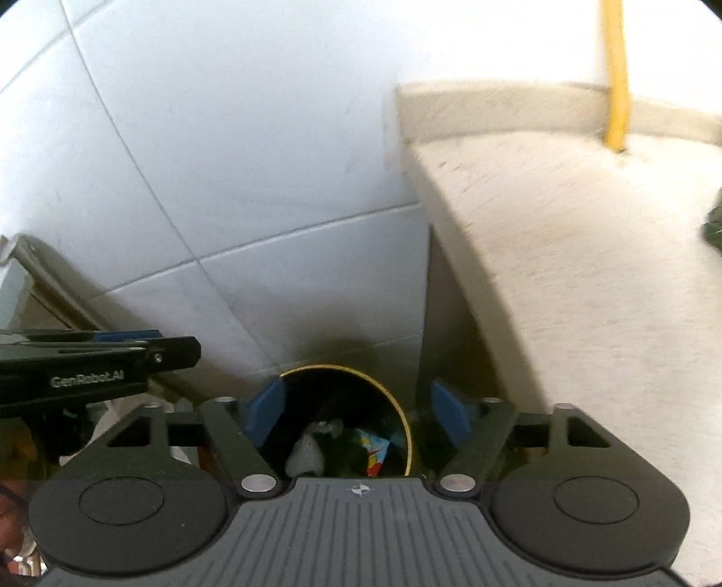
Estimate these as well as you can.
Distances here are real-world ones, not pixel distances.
Measured point to point, the spot at pixel [353, 99] and the spot at pixel [577, 306] are 19.3 centimetres apart.
Measured point to point, the spot at pixel [404, 50] and the spot at pixel [272, 65] are 8.8 centimetres apart.
Measured point to point, the spot at pixel [539, 90] and the spot at pixel [465, 151] are 8.9 centimetres apart.
The depth of the spot at pixel [539, 90] is 19.4 centimetres.
In this image, the depth of the spot at pixel [404, 50] is roughly 17.6 centimetres.
The camera sees the spot at pixel [272, 65] at a depth of 17.2 centimetres.
Depth-wise, of the spot at pixel [100, 225] and the spot at pixel [577, 306], the nearer is the spot at pixel [577, 306].
